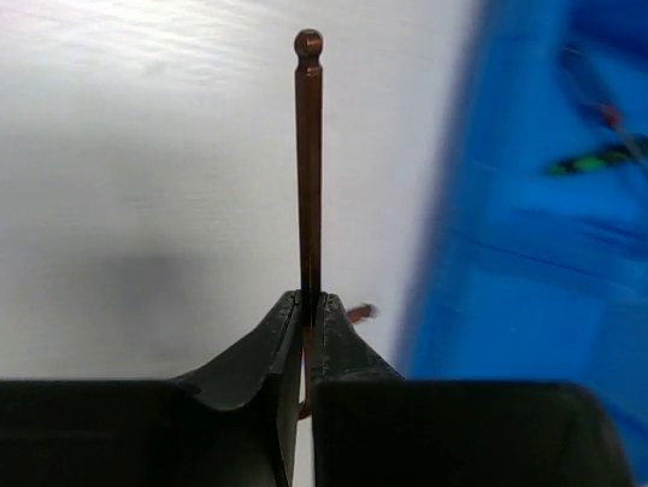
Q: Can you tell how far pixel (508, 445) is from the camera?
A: approx. 0.03 m
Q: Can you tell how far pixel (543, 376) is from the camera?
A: approx. 0.41 m
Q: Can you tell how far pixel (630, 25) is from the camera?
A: approx. 0.29 m
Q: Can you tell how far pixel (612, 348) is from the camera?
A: approx. 0.41 m
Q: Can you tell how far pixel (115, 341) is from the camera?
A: approx. 0.24 m
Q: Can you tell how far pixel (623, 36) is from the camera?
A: approx. 0.31 m
